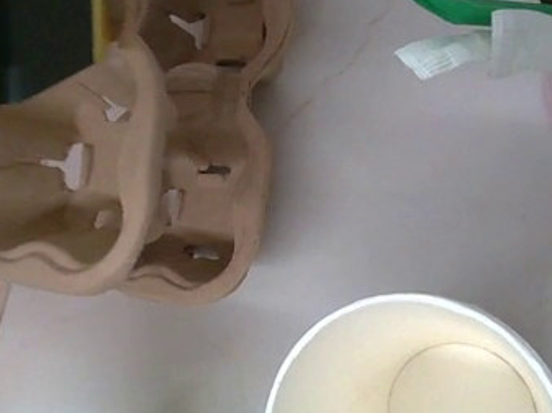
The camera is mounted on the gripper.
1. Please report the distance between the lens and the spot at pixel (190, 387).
354 mm
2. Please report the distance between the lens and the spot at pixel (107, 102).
285 mm
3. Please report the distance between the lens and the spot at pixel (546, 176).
302 mm
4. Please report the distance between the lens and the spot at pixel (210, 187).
363 mm
